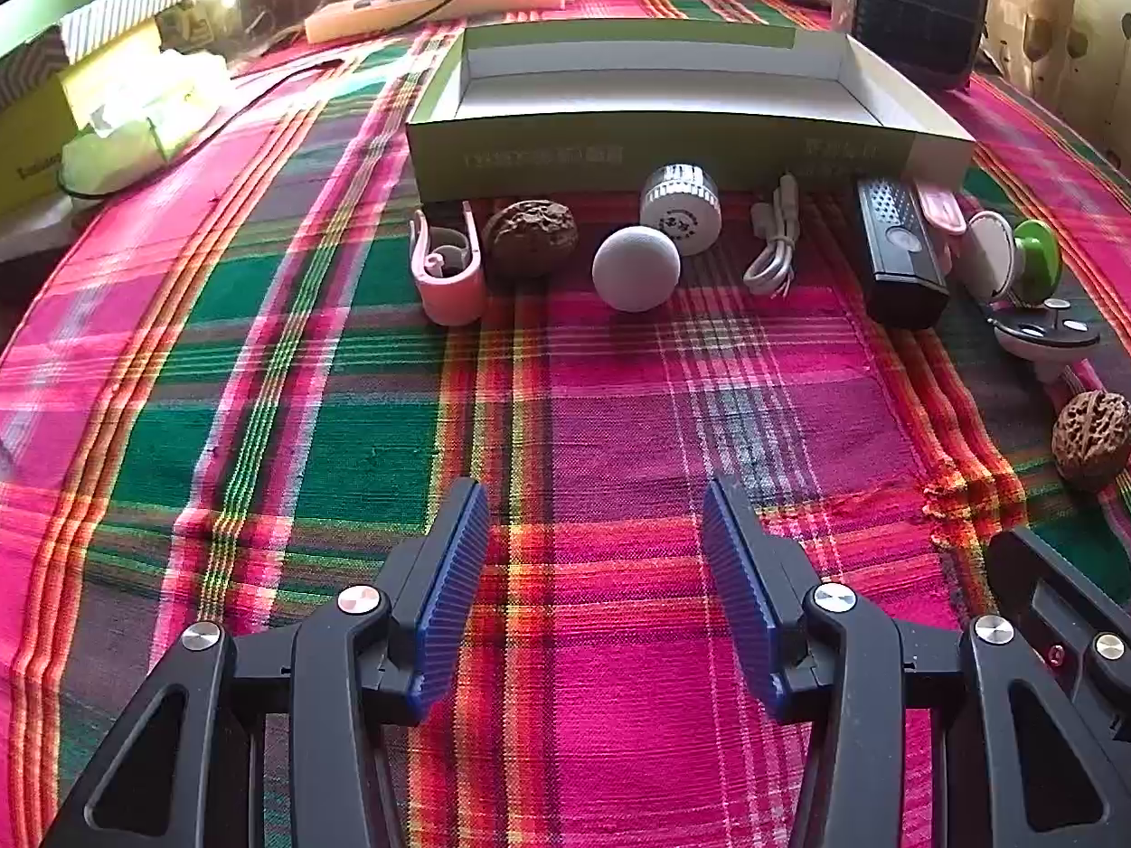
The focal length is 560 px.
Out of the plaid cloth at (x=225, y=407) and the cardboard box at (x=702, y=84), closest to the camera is the plaid cloth.
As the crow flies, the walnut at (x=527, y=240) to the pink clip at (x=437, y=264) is 2.9 cm.
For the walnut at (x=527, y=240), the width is 2.9 cm.
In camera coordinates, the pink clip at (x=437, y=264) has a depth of 16.4 cm.
